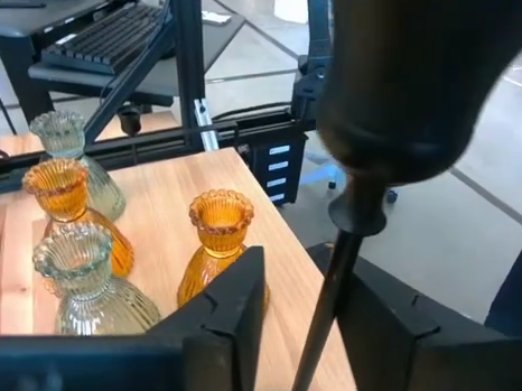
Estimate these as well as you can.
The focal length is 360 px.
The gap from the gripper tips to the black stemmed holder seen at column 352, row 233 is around 3.9 centimetres.
